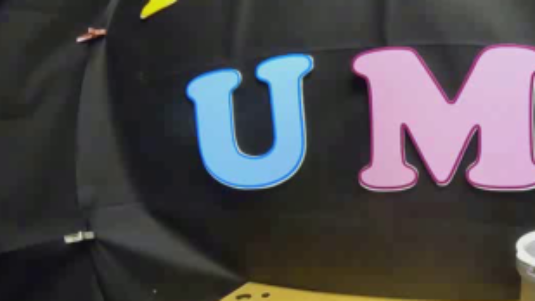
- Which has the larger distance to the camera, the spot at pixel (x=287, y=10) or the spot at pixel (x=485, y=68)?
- the spot at pixel (x=287, y=10)
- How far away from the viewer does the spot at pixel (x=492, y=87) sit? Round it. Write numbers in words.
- fifty-one centimetres
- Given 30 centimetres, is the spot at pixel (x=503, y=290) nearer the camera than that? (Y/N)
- N
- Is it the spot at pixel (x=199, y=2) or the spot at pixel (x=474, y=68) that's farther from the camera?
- the spot at pixel (x=199, y=2)
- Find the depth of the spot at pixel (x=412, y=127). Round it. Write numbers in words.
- sixty centimetres
